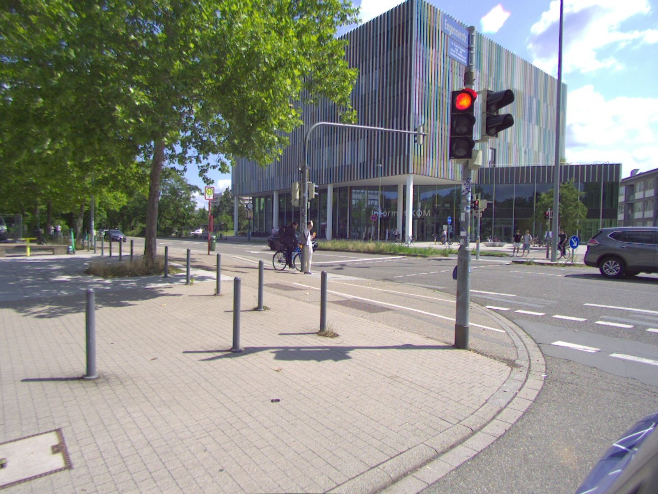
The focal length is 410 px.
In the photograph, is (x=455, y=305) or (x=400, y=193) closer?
(x=455, y=305)

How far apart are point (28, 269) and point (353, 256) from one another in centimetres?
1583

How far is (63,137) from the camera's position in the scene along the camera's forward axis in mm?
7498

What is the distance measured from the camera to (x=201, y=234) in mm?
68079

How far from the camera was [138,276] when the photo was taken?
34.8 feet

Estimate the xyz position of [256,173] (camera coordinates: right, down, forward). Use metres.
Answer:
(-13.53, -13.10, 74.28)

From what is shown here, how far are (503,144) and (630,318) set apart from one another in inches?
2375

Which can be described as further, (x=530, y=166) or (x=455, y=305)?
(x=530, y=166)

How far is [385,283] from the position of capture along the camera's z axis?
1261 centimetres

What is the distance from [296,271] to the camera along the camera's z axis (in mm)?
14639

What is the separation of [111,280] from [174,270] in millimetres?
2317

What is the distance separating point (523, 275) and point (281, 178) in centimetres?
5682

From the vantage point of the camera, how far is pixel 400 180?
57.0m

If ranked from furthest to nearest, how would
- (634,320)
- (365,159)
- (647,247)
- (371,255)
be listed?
1. (365,159)
2. (371,255)
3. (647,247)
4. (634,320)

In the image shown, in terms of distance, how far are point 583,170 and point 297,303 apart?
2312 inches

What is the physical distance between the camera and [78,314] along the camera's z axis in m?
6.27

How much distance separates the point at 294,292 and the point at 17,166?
10.9m

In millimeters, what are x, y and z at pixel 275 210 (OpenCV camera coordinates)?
(-9431, -6059, 70821)

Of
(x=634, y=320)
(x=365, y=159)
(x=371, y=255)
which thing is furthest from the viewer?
(x=365, y=159)

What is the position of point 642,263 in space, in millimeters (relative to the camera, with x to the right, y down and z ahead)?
(9913, 507, 13768)

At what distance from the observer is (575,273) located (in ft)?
50.4

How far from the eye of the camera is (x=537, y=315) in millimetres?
7773

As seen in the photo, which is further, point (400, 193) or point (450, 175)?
point (400, 193)
